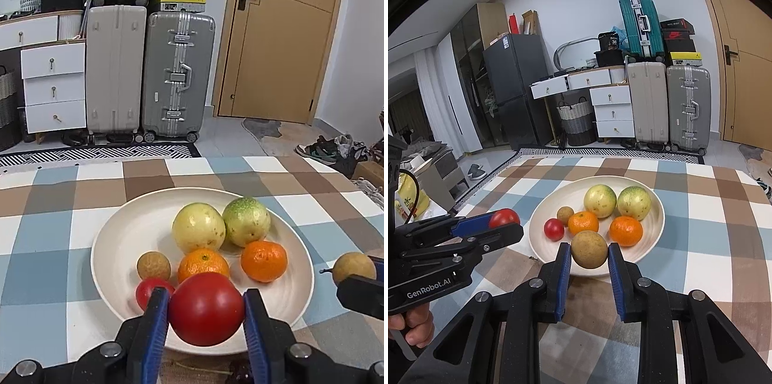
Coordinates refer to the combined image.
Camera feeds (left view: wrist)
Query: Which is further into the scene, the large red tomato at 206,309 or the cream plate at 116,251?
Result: cream plate
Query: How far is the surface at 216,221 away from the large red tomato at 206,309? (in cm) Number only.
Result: 18.1
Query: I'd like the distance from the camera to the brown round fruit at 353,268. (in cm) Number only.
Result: 13.6
